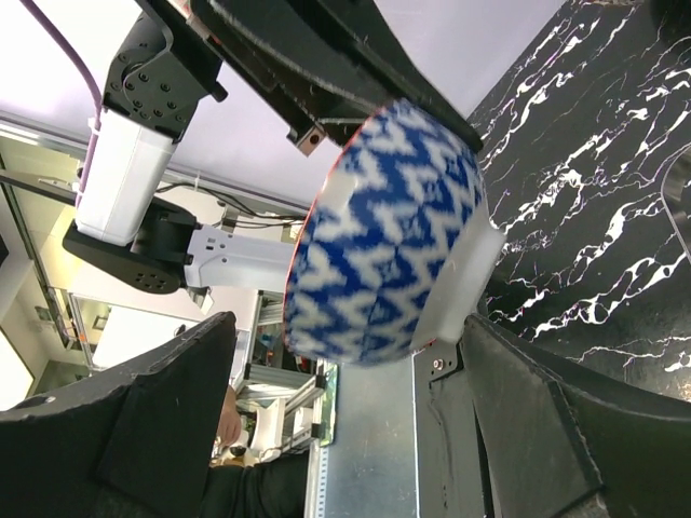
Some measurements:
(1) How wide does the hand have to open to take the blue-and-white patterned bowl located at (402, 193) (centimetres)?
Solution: 4.6 centimetres.
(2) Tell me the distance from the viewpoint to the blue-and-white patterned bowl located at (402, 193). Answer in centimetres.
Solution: 13.3 centimetres.
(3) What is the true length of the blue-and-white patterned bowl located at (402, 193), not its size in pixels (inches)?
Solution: 3.7 inches.
